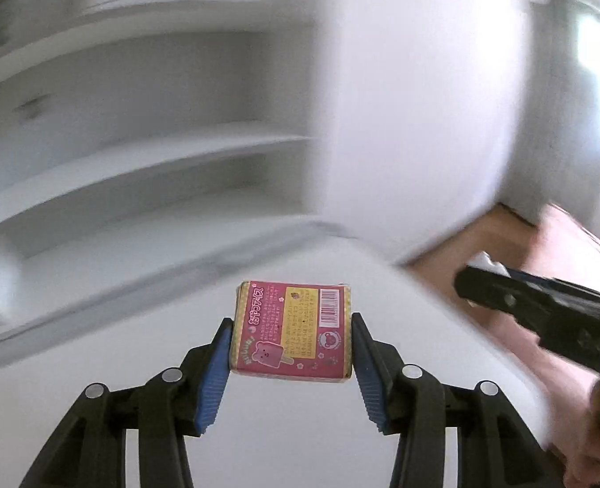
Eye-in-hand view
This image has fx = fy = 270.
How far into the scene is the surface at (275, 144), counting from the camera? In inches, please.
approximately 13.2 inches

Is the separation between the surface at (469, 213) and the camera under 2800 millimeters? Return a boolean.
true

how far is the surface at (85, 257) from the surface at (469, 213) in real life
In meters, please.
approximately 2.056 meters

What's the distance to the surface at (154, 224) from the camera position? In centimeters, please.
approximately 37.4 centimeters

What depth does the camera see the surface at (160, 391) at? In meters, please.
approximately 0.062 meters

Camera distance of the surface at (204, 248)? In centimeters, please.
approximately 34.0 centimeters

